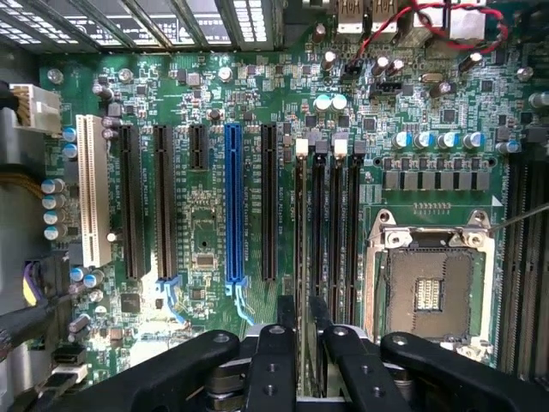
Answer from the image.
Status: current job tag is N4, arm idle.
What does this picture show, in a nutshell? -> It shows a black robotic gripper reaching over a green computer motherboard inside a case.
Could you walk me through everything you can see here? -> A green circuit board fills most of the view, with a row of long expansion slots on the left, narrow memory slots in the middle and a square metal-framed processor socket on the right. A red and black wire loops near the top, and slotted metal runs along the upper left edge. The black jaws of a gripper reach in from the bottom.
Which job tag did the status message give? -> The job tag is N4.
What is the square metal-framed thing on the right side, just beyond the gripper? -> It is a processor socket.
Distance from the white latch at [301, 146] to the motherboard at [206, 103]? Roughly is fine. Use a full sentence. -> The Euclidean distance from the motherboard at [206, 103] to the white latch at [301, 146] measures 62 mm.
